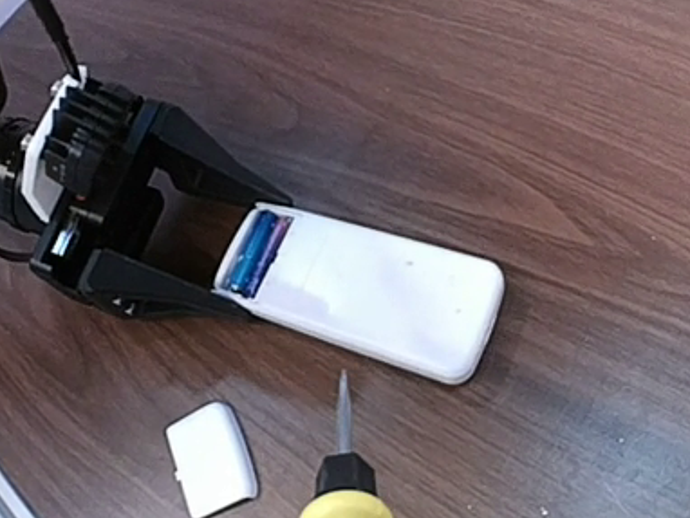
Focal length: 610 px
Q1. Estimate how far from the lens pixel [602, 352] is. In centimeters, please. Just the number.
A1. 24

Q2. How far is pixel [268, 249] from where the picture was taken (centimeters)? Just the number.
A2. 29

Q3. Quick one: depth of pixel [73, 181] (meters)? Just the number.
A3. 0.21

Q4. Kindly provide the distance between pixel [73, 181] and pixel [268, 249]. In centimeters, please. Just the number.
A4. 11

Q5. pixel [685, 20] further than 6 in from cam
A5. yes

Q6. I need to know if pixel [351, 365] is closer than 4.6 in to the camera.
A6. no

